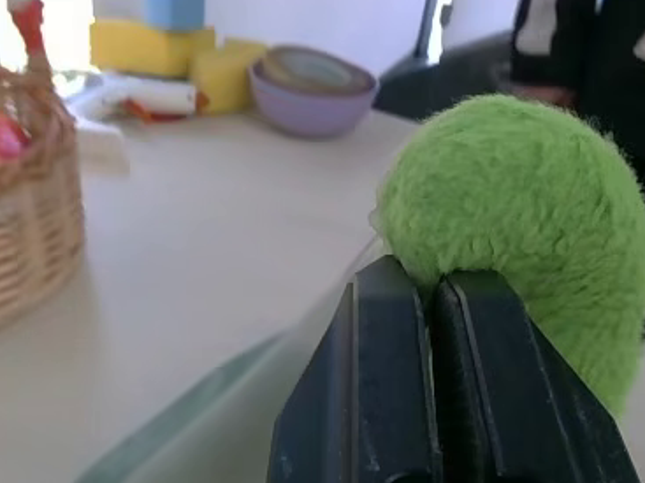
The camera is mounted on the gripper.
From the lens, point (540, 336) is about 73mm away.
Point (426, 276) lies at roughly 91mm from the camera.
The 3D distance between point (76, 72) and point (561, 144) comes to 656mm.
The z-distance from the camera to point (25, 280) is 390mm.
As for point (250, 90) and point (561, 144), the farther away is point (250, 90).
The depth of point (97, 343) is 390mm.
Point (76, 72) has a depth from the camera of 676mm.
